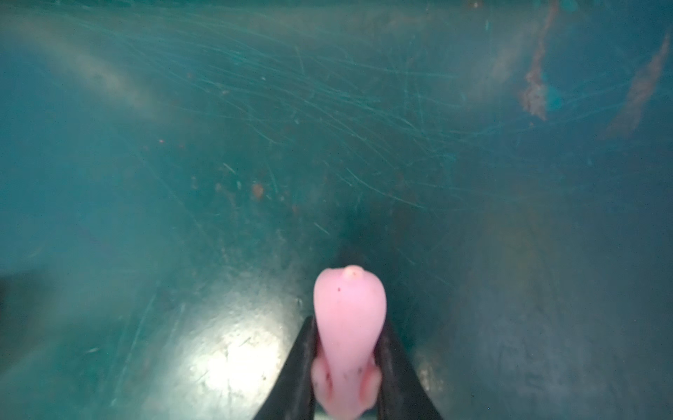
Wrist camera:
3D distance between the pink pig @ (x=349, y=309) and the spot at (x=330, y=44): 11.5 cm
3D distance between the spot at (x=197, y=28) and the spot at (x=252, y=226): 10.1 cm
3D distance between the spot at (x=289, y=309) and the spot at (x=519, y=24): 17.1 cm
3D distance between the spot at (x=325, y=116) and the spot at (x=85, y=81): 12.5 cm
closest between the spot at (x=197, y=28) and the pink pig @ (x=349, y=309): The pink pig @ (x=349, y=309)
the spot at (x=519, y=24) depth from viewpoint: 11.7 cm
